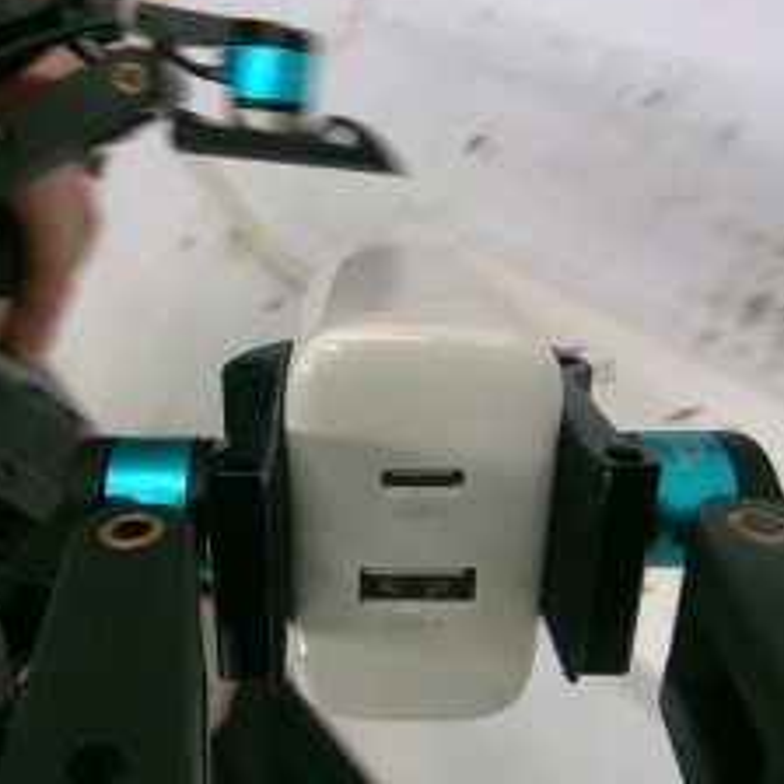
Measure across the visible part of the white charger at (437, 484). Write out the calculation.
Actual size ~ 3.0 cm
Edges: (292, 470), (550, 496)
Apparent size = sqrt((550 - 292)**2 + (496 - 470)**2) = 259 px
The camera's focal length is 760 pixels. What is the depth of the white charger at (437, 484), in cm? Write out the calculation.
Depth = focal length * actual size / apparent size = 760 * 3.0 / 259 = 8.8 cm
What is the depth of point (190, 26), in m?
0.154
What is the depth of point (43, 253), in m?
0.173
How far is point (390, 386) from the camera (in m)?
0.082
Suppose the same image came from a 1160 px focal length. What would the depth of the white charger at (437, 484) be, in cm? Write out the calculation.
Depth = focal length * actual size / apparent size = 1160 * 3.0 / 259 = 13.4 cm
